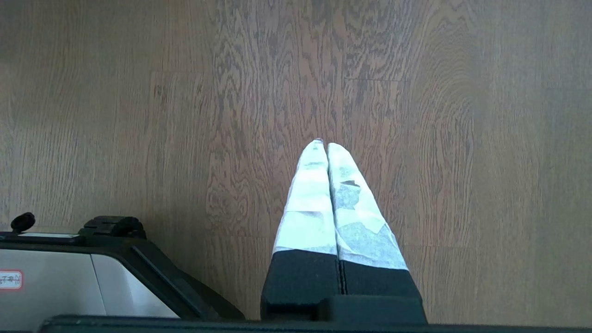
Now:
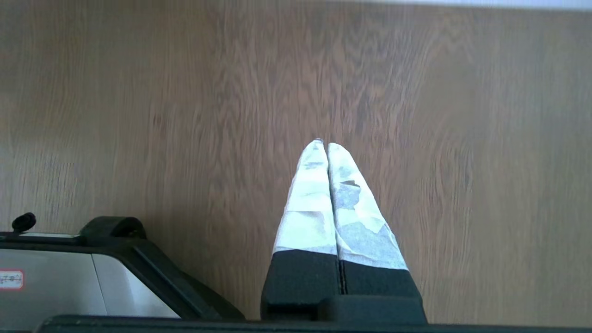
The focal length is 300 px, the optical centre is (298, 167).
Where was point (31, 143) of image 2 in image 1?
[31, 114]
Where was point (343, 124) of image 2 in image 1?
[344, 94]
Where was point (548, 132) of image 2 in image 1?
[549, 102]
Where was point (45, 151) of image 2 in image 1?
[45, 122]
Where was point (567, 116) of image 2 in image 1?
[568, 86]
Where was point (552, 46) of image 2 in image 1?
[554, 15]
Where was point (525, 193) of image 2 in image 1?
[526, 163]
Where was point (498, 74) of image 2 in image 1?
[499, 43]
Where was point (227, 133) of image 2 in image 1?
[227, 104]
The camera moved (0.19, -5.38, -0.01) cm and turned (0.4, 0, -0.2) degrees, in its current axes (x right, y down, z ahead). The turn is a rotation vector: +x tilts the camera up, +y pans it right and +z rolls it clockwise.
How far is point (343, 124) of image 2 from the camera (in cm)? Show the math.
In image 1: (344, 94)
Lens distortion: small
With the camera's turn undone = (344, 94) rotated by (-0.4, 0, 0.2) degrees = (344, 96)
Shift in y = 96 − 124 = -28 px
Pixels from centre = 96 − 167 = -71 px
Depth = (focal length × move down − pixels from centre × move ahead) ÷ shift = (300 × (-5.38) − (-71) × (-0.01)) ÷ (-28) = (-1614 − 0.71) ÷ (-28) = -1614.71 ÷ (-28) = 57.7 cm
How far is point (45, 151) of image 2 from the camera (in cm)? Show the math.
In image 1: (45, 122)
Lens distortion: small
With the camera's turn undone = (45, 122) rotated by (-0.4, 0, 0.2) degrees = (45, 123)
Shift in y = 123 − 151 = -28 px
Pixels from centre = 123 − 167 = -44 px
Depth = (focal length × move down − pixels from centre × move ahead) ÷ shift = (300 × (-5.38) − (-44) × (-0.01)) ÷ (-28) = (-1614 − 0.44) ÷ (-28) = -1614.44 ÷ (-28) = 57.7 cm
